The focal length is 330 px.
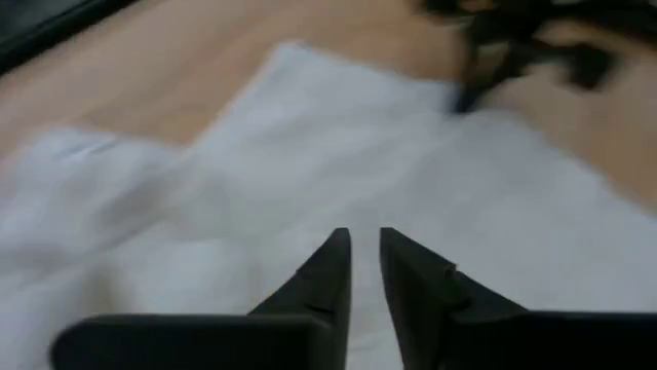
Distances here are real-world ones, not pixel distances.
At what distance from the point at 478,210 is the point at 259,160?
19.8 cm

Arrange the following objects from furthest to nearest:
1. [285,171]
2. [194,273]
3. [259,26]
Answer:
[259,26] → [285,171] → [194,273]

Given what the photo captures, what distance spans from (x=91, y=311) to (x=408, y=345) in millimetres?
246

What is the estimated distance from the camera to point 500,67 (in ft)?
1.006

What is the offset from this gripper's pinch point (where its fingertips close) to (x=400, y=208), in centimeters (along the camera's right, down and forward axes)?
(4.9, -0.3, 17.4)

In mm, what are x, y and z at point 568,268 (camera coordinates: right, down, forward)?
(188, 63, 261)

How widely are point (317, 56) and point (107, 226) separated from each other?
0.274 meters

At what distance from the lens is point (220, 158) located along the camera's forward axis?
0.303 metres

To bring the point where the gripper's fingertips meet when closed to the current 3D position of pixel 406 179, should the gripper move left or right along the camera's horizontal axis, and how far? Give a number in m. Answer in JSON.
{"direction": "right", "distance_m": 0.057}

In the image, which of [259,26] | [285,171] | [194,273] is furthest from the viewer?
[259,26]

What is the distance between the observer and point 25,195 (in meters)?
0.277

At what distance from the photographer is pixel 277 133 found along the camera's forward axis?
32.2cm

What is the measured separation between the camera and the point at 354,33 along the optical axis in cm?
41.1

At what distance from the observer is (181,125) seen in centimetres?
32.2

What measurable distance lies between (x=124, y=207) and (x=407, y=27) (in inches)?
14.86

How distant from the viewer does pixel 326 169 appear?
0.987ft

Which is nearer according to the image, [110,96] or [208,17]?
[110,96]

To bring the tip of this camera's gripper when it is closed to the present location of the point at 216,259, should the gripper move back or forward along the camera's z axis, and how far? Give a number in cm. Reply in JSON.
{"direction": "forward", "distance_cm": 14.4}

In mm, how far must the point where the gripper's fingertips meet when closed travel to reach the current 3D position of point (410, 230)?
172

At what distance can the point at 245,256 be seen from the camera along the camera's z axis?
25.5 cm

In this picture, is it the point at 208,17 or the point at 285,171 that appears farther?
the point at 208,17

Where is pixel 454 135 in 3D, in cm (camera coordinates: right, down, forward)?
(12.2, -5.4, 32.9)

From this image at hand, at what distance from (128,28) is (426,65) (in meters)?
0.361

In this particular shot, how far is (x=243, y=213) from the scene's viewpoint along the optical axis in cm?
27.5

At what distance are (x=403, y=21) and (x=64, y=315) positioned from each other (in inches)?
18.10

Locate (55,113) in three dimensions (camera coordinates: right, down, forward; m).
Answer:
(-0.273, -0.075, 0.326)
